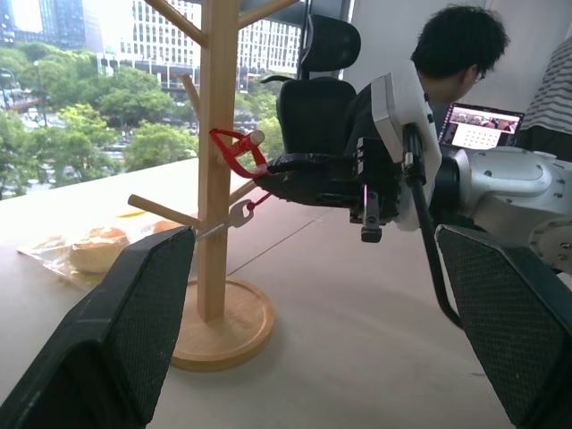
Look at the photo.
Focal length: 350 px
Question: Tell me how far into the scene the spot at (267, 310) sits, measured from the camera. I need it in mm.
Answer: 351 mm.

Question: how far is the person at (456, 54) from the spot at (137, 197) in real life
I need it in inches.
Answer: 35.4 in.

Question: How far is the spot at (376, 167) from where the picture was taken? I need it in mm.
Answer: 218 mm.

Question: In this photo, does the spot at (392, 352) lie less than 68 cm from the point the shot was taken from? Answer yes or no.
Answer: Yes.

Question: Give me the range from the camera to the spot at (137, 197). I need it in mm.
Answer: 235 mm.

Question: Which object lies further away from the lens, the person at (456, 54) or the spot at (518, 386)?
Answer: The person at (456, 54).

